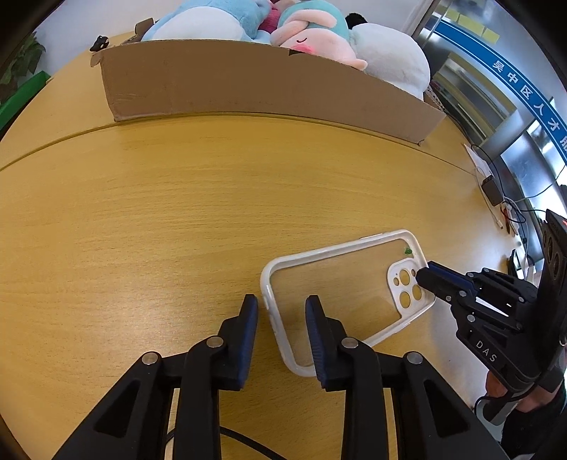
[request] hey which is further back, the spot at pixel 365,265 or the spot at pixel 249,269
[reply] The spot at pixel 365,265, I'd say.
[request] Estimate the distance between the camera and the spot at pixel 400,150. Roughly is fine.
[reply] Looks like 26 cm.
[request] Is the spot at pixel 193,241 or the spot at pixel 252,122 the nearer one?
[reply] The spot at pixel 193,241, I think.
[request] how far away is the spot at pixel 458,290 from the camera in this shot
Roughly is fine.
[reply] About 13 cm.
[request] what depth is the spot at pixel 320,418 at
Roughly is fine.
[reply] Somewhere near 11 cm.
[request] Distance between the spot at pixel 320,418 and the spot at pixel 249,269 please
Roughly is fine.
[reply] They're about 11 cm apart.
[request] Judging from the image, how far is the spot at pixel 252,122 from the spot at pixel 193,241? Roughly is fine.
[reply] Around 14 cm.
